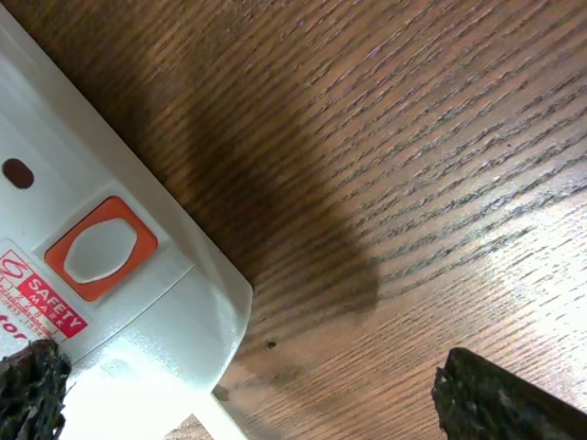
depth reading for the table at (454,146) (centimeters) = 10.5
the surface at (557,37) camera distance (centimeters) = 9.6
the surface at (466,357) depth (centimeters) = 9.0
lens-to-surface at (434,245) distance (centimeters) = 11.4
